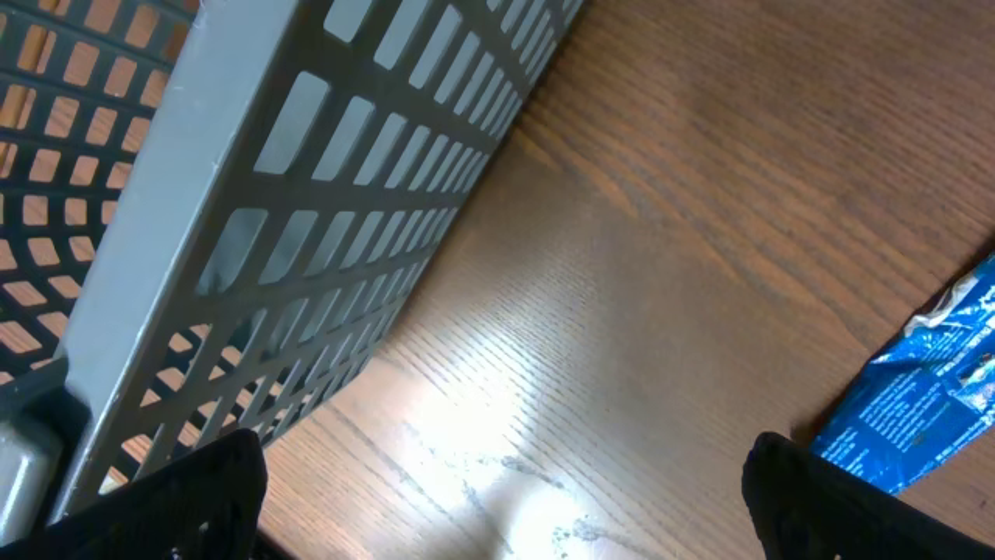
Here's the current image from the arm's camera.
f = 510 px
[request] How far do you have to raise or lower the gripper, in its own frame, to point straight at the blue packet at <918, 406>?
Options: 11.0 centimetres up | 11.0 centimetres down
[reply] 11.0 centimetres down
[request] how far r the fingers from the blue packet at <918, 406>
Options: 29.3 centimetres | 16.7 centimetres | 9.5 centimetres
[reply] 29.3 centimetres
